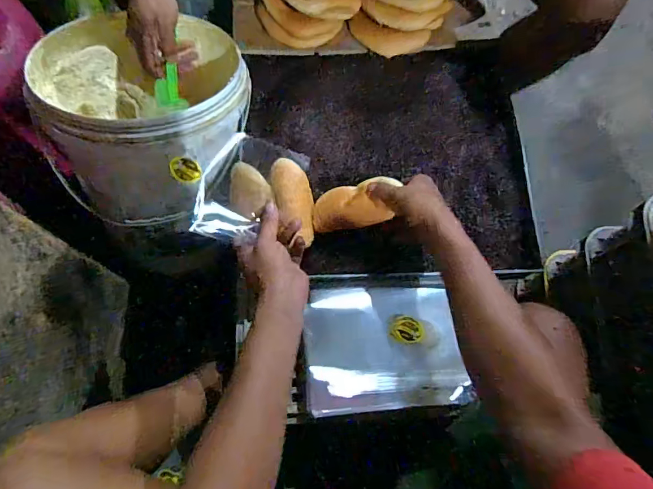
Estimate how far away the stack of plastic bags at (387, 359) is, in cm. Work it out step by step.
Opposite edges: (303, 354), (460, 354)
True size ≈ 22.4 cm
Apparent size = 460 − 303 = 157 px
Focal length ≈ 440 px
Depth = focal length × true size ÷ apparent size = 440 × 22.4 ÷ 157 = 62.8 cm
